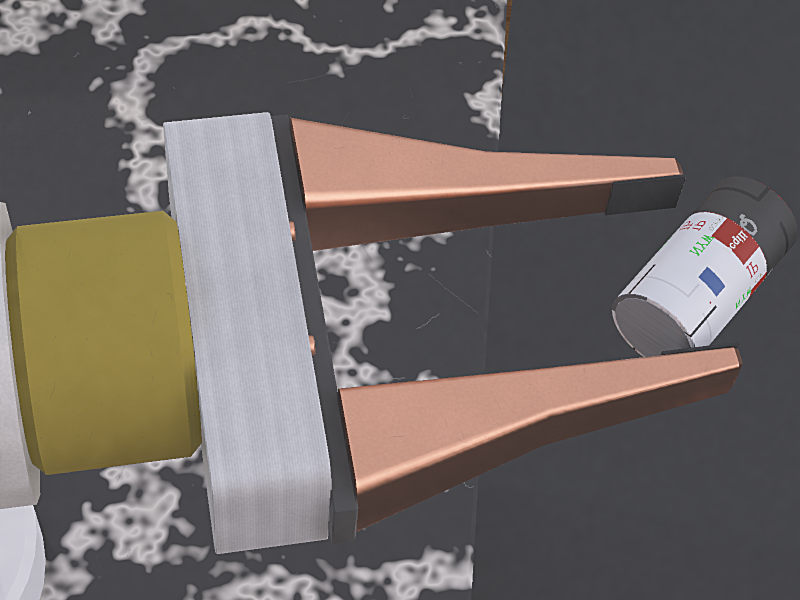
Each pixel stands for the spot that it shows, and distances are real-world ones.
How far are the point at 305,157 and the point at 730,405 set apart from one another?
4.946ft

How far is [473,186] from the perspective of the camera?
47.3 cm

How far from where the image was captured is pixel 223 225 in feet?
1.474

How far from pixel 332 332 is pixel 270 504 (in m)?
0.436

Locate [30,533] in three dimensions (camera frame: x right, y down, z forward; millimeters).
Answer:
(-155, 98, 755)

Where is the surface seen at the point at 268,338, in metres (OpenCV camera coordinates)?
(-0.032, 0.009, 0.433)

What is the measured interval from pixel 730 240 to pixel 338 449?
0.118 m

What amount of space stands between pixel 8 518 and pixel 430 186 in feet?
1.165

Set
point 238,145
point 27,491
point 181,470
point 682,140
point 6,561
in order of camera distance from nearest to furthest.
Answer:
point 27,491 → point 238,145 → point 6,561 → point 181,470 → point 682,140

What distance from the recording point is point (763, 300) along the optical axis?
2.001m

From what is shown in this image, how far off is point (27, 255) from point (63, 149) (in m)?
0.497

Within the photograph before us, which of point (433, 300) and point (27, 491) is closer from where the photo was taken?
point (27, 491)

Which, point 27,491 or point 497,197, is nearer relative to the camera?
point 27,491

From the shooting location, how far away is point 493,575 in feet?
5.910

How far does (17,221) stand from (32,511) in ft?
0.601

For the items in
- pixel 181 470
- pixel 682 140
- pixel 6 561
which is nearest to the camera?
pixel 6 561

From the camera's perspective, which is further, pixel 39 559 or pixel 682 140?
pixel 682 140

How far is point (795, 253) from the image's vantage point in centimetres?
203.9

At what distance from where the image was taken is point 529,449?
45.1cm

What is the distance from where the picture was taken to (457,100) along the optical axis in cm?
94.1

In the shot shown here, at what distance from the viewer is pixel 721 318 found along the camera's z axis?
0.462 meters

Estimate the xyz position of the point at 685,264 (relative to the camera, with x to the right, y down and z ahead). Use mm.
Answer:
(73, -9, 461)

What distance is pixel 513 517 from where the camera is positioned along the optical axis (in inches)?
72.40
